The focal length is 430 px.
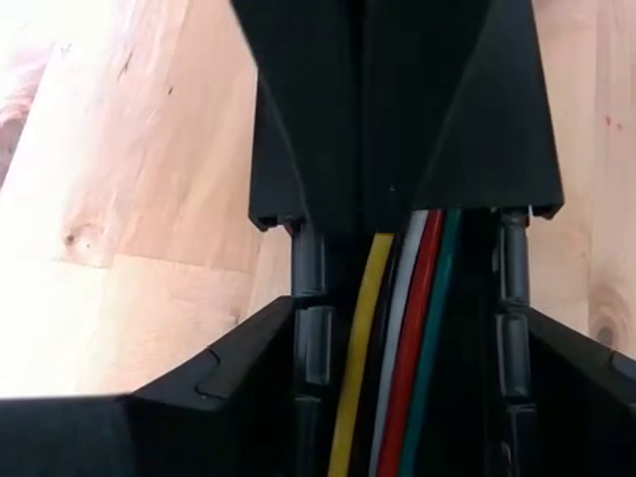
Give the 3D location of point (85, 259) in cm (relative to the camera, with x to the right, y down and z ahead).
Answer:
(-6.9, 0.6, 13.5)

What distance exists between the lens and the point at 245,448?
0.217ft

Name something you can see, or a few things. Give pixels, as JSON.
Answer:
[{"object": "coloured cables", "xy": [390, 333]}]

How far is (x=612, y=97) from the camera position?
0.393 feet

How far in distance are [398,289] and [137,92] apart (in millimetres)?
114

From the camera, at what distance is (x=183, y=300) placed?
0.124m

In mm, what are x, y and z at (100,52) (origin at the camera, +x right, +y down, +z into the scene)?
(-74, -64, 155)

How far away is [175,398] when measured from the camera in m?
0.059

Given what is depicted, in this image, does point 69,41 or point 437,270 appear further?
point 69,41

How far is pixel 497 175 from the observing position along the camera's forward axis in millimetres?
80

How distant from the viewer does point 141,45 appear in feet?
0.502

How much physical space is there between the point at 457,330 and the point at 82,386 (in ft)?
0.340

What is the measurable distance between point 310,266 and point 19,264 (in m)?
0.103

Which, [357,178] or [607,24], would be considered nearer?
[357,178]

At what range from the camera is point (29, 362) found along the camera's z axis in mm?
129

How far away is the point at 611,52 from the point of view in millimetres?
124

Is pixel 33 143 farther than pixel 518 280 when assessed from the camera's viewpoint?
Yes

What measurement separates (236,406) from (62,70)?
0.476ft
